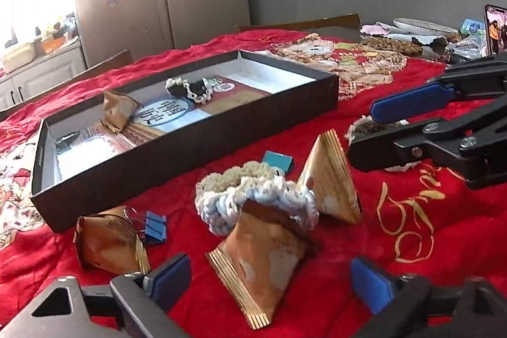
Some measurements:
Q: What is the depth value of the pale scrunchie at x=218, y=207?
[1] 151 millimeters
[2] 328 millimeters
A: 1
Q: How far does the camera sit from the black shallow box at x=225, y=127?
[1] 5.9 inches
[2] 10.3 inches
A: 2
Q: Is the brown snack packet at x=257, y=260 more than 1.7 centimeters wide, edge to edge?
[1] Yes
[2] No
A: 1
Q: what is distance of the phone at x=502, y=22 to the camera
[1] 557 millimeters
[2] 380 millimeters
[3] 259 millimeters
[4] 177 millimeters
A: 2
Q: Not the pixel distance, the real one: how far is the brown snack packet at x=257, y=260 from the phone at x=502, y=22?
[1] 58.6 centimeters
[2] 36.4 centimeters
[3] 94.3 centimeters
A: 1
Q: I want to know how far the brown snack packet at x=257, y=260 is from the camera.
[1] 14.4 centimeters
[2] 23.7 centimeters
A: 1
